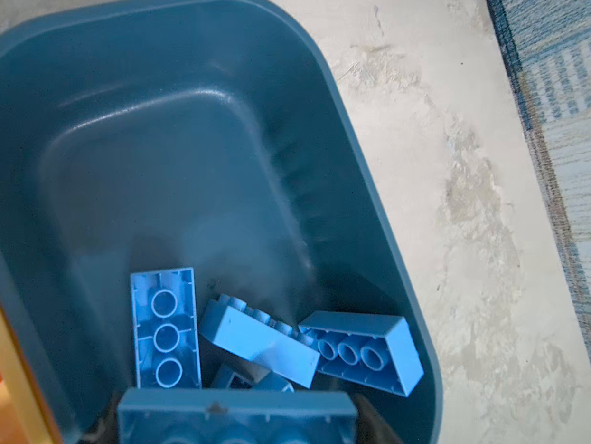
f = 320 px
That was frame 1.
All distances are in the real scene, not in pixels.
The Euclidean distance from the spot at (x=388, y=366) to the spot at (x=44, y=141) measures 8.3 in.
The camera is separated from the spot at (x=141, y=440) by 2.8 in.
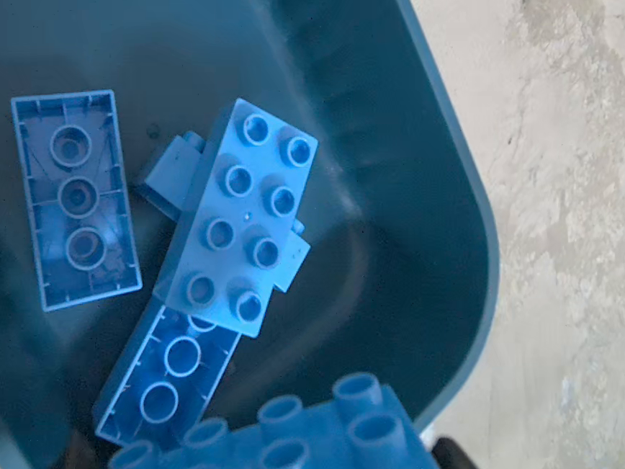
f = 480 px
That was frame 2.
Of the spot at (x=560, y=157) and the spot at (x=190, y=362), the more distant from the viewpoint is the spot at (x=560, y=157).
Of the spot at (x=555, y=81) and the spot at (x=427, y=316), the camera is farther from the spot at (x=555, y=81).
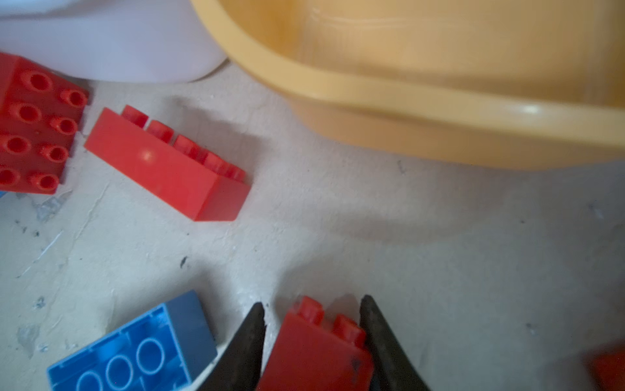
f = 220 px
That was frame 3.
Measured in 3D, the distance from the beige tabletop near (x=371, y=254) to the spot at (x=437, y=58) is 3.7 in.
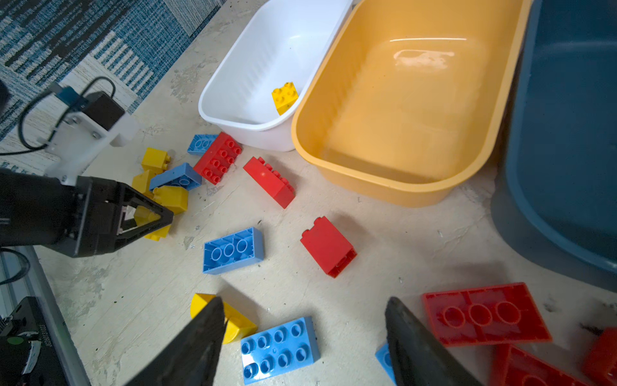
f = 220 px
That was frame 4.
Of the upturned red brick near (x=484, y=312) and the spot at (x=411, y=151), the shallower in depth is the upturned red brick near (x=484, y=312).
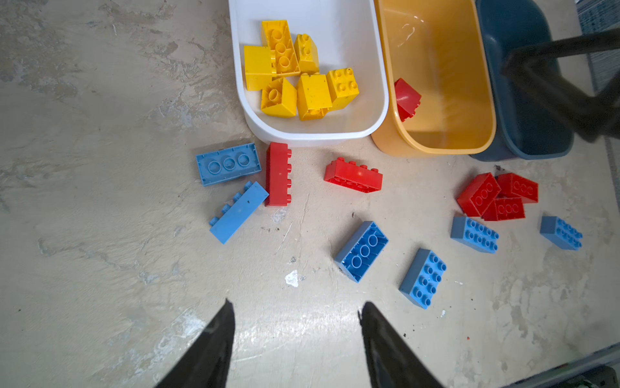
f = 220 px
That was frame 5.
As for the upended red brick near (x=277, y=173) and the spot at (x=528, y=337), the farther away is the spot at (x=528, y=337).
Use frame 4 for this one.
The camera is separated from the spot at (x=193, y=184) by 12.8 in.
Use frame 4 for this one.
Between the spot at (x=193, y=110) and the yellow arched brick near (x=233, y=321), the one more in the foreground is the yellow arched brick near (x=233, y=321).
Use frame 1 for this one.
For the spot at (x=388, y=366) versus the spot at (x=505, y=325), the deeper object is the spot at (x=505, y=325).
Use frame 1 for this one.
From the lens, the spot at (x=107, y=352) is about 5.8 in away.
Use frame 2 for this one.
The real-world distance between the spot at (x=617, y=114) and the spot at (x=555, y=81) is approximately 2.4 in.
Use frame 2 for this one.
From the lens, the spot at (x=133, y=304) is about 7.0 in away.
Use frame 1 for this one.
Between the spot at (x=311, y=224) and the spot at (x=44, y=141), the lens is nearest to the spot at (x=44, y=141).
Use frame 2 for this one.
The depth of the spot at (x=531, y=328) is 11.5 in.
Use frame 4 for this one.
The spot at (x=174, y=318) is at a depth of 9.8 in.
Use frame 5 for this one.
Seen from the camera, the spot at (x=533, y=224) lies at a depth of 14.8 in.
